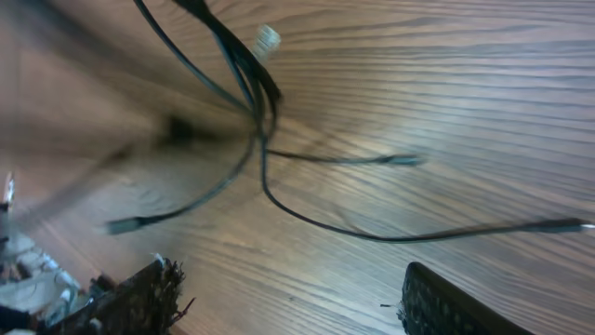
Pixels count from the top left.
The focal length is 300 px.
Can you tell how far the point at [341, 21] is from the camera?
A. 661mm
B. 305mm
B.

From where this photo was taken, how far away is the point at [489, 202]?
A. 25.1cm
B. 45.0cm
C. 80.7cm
A.

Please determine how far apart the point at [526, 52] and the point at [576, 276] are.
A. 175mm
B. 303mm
A.

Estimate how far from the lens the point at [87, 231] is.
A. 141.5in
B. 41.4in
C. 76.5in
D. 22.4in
D.

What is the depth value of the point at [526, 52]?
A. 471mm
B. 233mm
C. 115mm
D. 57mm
B.

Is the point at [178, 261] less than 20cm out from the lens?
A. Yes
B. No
B.

